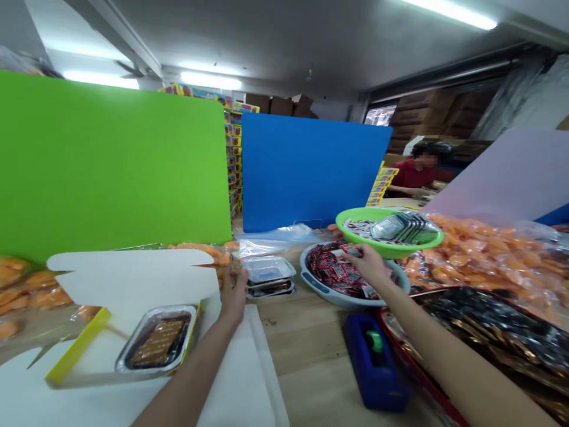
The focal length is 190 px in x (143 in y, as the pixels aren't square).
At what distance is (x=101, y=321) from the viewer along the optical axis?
357mm

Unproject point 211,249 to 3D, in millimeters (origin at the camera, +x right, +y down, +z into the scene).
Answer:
(-257, 169, 632)

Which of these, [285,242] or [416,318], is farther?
[285,242]

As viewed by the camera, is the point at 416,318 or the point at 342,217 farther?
the point at 342,217

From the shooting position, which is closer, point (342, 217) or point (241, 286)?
point (241, 286)

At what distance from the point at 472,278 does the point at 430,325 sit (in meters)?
0.57

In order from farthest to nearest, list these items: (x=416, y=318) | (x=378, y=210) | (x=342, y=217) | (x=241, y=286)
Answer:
(x=378, y=210) > (x=342, y=217) > (x=241, y=286) > (x=416, y=318)

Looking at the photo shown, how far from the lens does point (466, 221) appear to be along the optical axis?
78.5cm

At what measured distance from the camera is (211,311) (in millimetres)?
406

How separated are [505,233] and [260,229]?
958 mm

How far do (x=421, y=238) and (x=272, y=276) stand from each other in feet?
1.53

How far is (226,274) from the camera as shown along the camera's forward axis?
1.422 ft

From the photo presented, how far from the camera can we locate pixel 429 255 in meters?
0.69

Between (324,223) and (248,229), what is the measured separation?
38.4cm

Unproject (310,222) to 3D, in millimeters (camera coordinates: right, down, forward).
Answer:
(124, 57, 912)

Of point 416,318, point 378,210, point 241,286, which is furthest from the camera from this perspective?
point 378,210

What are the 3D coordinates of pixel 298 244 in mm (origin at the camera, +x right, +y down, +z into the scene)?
(56, 179, 794)

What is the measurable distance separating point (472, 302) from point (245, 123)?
3.079ft

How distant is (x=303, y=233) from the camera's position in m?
0.86

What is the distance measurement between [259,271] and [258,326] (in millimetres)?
155

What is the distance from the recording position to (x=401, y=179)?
1.93 m

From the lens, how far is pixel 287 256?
72.6 cm

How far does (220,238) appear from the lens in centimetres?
69.9
